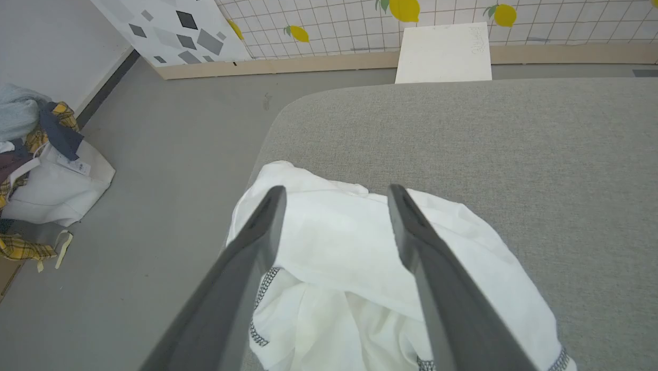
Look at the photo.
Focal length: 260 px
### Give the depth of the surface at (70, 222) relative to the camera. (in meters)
0.959 meters

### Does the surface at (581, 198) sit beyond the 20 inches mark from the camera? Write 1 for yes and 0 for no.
0

